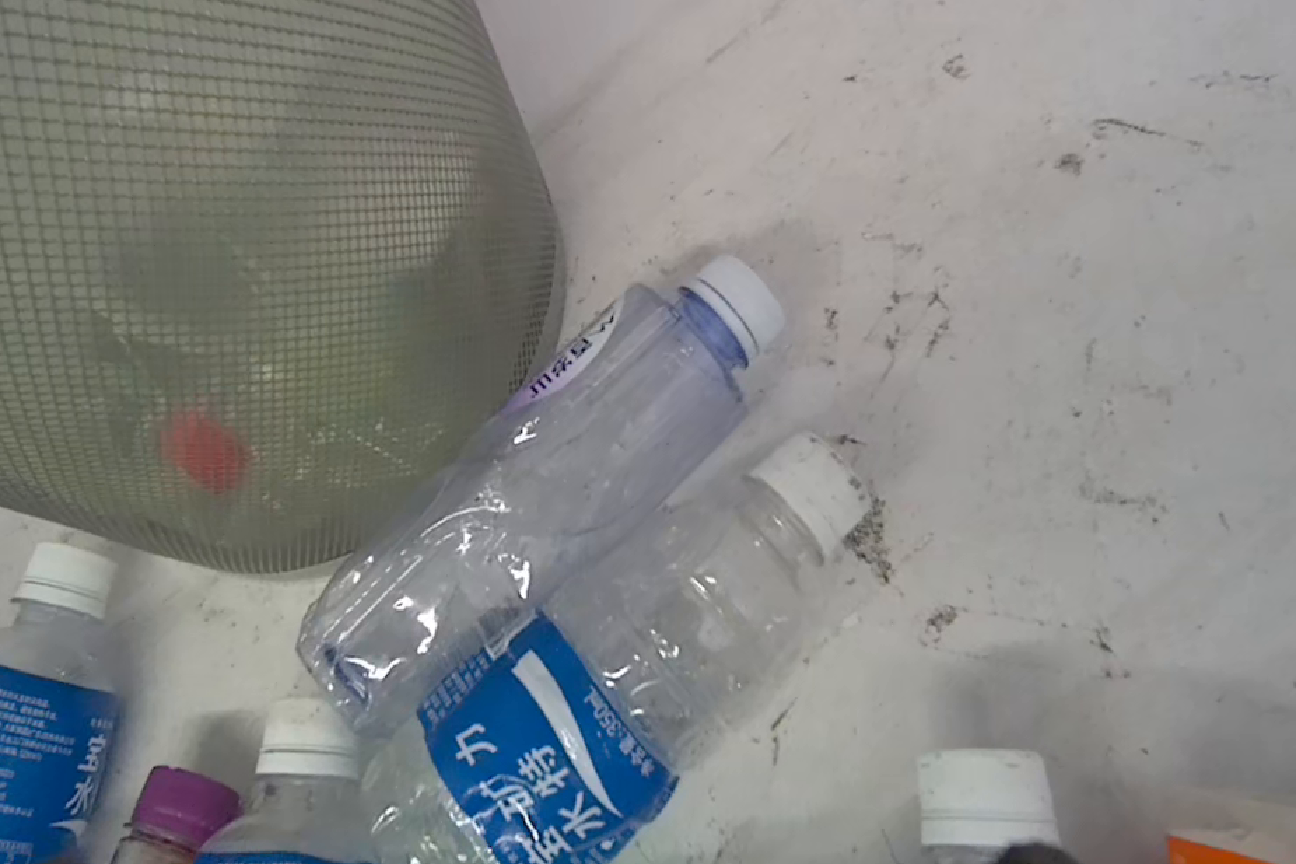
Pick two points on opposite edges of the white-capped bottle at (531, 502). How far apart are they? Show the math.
Physical span ≈ 18.0 cm
Edges: (331, 695), (762, 283)
Span in pixels = sqrt((762 - 331)^2 + (695 - 283)^2) = 596 px
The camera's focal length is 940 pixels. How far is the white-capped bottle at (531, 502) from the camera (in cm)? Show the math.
Depth = focal length * physical span / span in pixels = 940 * 18.0 / 596 = 28.4 cm
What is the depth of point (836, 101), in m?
0.366
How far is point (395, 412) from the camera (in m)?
0.311
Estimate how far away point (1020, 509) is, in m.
0.288
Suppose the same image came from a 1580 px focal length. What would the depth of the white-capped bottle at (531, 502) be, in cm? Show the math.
Depth = focal length * physical span / span in pixels = 1580 * 18.0 / 596 = 47.7 cm
